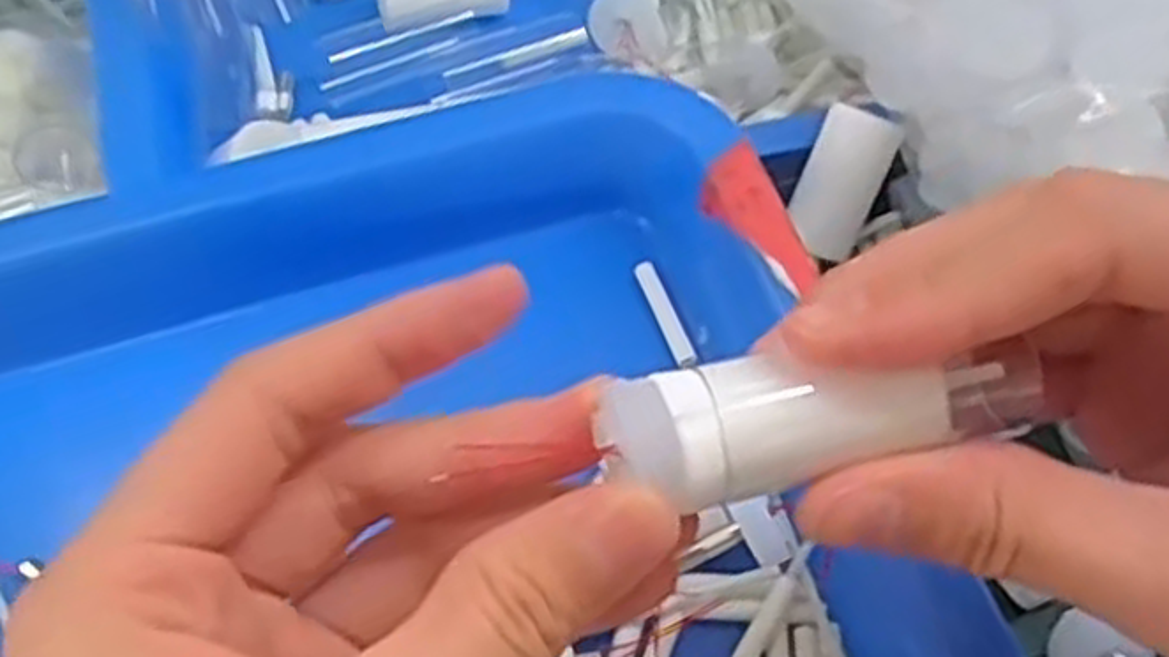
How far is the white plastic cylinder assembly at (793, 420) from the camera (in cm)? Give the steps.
Opposite edges: (606, 455), (1043, 376)
Physical span: about 6.3 cm
Apparent span = sqrt((1043 - 606)^2 + (455 - 376)^2) = 444 px
Focal length: about 1230 px
Depth = focal length * physical span / apparent span = 1230 * 6.3 / 444 = 17.5 cm
